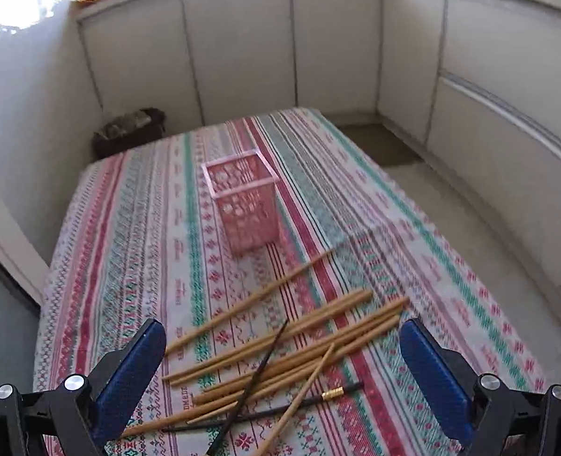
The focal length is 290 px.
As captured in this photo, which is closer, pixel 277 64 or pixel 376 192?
pixel 376 192

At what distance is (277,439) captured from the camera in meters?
0.204

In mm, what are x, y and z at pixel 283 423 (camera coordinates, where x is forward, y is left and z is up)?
(208, -2, -169)

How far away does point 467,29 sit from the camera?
22.55 inches

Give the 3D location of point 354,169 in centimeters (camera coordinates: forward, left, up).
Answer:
(49.4, -13.0, 10.4)

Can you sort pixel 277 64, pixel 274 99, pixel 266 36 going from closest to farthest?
pixel 266 36 < pixel 277 64 < pixel 274 99

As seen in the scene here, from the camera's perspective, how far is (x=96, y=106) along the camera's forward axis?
0.875m

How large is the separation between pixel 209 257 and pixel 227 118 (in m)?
0.921

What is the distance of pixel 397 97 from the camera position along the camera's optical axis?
1.076 meters

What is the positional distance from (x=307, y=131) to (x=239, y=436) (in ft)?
1.870

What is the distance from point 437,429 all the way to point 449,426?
7.97 inches

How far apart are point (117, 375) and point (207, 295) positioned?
0.262m

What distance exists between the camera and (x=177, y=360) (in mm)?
265

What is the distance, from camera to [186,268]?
0.360 meters

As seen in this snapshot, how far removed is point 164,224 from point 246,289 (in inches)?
7.16

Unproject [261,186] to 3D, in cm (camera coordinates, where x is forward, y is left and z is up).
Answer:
(31.4, 2.0, 4.5)

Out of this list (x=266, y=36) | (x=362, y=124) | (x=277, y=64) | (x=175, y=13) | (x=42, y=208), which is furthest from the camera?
(x=362, y=124)

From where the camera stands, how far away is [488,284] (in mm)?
636

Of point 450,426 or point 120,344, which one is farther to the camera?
point 120,344

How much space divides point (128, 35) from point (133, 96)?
0.258 metres

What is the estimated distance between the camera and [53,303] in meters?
0.313

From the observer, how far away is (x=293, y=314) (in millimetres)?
301

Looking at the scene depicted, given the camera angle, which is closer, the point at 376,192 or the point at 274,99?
the point at 376,192
